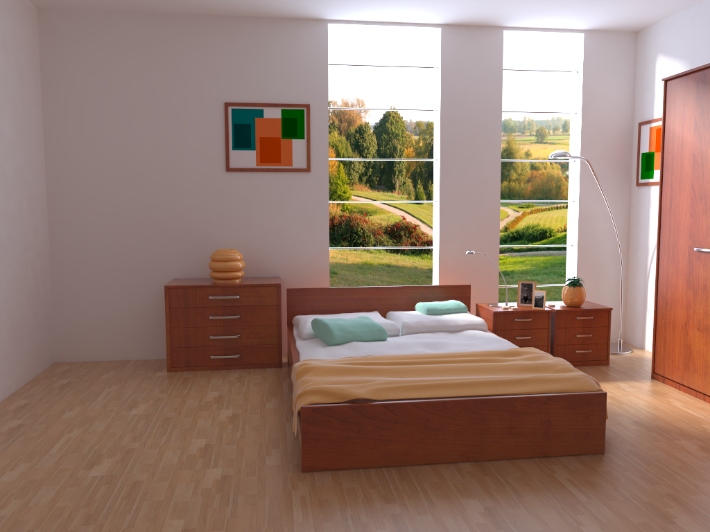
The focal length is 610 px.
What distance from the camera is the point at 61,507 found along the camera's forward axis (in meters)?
2.39

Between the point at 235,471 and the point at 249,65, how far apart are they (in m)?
3.11

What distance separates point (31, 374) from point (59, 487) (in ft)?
6.24

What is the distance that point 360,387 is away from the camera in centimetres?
284

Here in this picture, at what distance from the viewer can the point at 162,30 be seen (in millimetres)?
4536

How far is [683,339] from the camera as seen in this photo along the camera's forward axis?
3847 mm

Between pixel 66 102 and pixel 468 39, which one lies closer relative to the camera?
pixel 66 102

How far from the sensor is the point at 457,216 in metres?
4.98

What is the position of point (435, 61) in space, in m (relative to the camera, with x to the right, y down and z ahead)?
(0.66, -1.66, 4.99)

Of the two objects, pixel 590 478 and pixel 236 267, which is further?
pixel 236 267

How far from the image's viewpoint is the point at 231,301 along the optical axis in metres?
4.39

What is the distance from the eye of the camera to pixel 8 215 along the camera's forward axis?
3863 mm

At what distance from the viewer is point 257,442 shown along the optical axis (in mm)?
3045

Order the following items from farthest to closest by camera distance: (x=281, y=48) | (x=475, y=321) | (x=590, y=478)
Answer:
(x=281, y=48), (x=475, y=321), (x=590, y=478)

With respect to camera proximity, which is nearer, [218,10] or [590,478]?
[590,478]

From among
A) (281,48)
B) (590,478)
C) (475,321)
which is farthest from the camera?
(281,48)

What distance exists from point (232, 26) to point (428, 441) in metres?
3.41

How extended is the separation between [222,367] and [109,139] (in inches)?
74.2

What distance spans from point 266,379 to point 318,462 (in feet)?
5.00

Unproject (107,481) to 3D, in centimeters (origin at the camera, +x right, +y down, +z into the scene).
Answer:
(-106, 92, 262)

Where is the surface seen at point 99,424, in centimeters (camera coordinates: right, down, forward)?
(-137, 86, 331)

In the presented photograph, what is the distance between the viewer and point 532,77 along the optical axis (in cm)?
683

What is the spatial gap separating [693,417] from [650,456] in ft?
2.40
